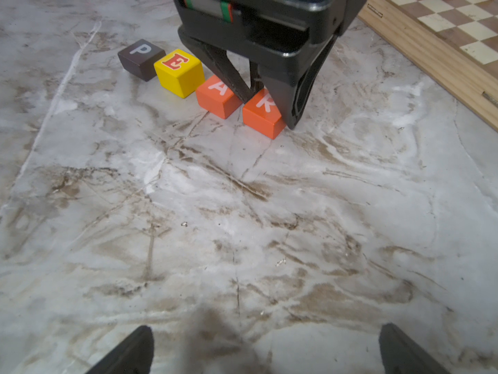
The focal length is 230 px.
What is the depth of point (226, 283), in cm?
13.1
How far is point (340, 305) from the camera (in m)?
0.127
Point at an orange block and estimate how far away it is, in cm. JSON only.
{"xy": [261, 115], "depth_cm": 17.5}
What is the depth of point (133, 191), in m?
0.158
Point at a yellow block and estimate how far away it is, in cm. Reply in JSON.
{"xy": [179, 68], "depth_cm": 19.3}
